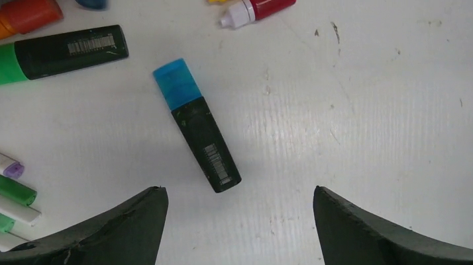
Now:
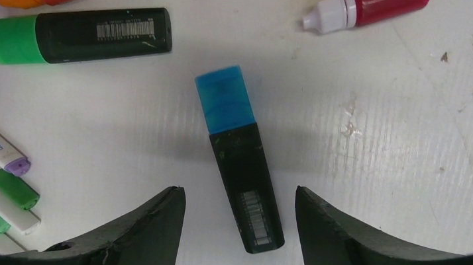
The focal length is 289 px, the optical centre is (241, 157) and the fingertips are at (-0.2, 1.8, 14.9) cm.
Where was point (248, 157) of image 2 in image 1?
[202, 121]
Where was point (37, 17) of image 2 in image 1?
[14, 44]
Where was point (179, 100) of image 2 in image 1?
[142, 94]
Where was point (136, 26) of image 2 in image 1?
[100, 41]
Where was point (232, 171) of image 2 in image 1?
[193, 133]
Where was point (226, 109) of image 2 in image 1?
[180, 90]
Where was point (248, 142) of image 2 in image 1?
[200, 110]
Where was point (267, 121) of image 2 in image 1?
[210, 96]
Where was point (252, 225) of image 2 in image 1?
[215, 170]
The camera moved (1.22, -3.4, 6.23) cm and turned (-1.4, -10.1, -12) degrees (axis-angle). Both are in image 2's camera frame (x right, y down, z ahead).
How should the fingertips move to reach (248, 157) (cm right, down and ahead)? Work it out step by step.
Same point in image 1: (202, 121)
Lens distortion: small
With the camera's turn undone = (202, 121) rotated by (1.4, 10.1, 12) degrees = (262, 112)
Shift in y = 112 − 157 = -45 px
Pixels from centre = 112 − 157 = -45 px
Depth = (focal length × move down − pixels from centre × move ahead) / shift = (289 × (-3.4) − (-45) × 6.23) / (-45) = (-982.6 − (-280.35)) / (-45) = -702.25 / (-45) = 15.6 cm
Right of the camera = (x − centre x) × depth / focal length = (248 − 241) × 15.6 / 289 = 0.4 cm
Down from the camera = (y − centre y) × depth / focal length = (157 − 157) × 15.6 / 289 = 0.0 cm
From the fingertips = (right, down, depth) − fingertips = (0.4, 0.0, 15.6) − (-0.2, 1.8, 14.9) = (0.6, -1.8, 0.7) cm
Between the fingers? no
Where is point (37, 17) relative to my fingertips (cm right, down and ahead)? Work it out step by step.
Same point in image 1: (14, 44)
Lens distortion: small
With the camera's turn undone = (14, 44) rotated by (1.4, 10.1, 12) degrees = (110, 12)
Shift in x = 110 − 37 = 73 px
Pixels from centre = 110 − 241 = -131 px
Depth = (focal length × move right − pixels from centre × move ahead) / shift = (289 × 1.22 − (-131) × 6.23) / 73 = (352.58 − (-816.13)) / 73 = 1168.71 / 73 = 16.0 cm
Right of the camera ≈ -11.5 cm
Down from the camera ≈ -7.9 cm
From the fingertips = (right, down, depth) − fingertips = (-11.5, -7.9, 16.0) − (-0.2, 1.8, 14.9) = (-11.3, -9.7, 1.1) cm
Between the fingers? no
